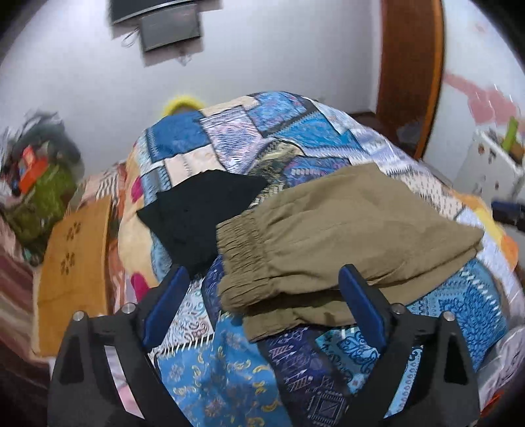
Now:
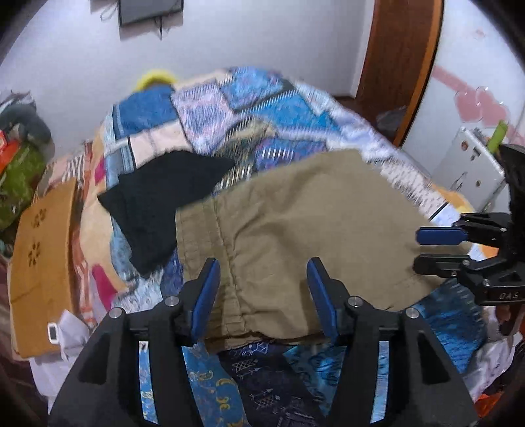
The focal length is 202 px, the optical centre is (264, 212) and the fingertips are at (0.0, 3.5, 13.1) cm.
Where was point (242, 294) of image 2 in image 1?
[279, 290]
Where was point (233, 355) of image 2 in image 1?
[271, 342]
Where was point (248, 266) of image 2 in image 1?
[285, 267]
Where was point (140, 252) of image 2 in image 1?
[180, 262]
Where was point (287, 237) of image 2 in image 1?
[321, 241]
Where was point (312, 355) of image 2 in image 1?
[341, 339]
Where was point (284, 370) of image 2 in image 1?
[317, 353]
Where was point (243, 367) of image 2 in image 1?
[279, 352]
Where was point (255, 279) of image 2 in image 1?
[291, 276]
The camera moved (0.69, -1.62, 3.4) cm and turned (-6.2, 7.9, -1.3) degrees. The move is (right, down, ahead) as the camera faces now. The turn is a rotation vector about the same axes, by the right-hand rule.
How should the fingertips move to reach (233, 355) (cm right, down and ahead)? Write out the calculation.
Same point in image 1: (271, 342)
Lens distortion: too large to triangulate
Depth by eye: about 13.6 cm
Right of the camera: about -2.5 cm
Down from the camera: about 11.9 cm
From the fingertips = (right, down, depth) - fingertips = (-2.5, 11.9, 13.6) - (0.0, 3.5, 13.1) = (-2.5, 8.4, 0.5) cm
Would the fingertips close on that exact spot? no
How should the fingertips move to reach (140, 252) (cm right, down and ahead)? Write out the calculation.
Same point in image 1: (180, 262)
Lens distortion: too large to triangulate
Depth by eye: about 28.3 cm
Right of the camera: about -20.3 cm
Down from the camera: about 6.7 cm
From the fingertips = (right, down, depth) - fingertips = (-20.3, 6.7, 28.3) - (0.0, 3.5, 13.1) = (-20.3, 3.2, 15.2) cm
Would the fingertips close on that exact spot? no
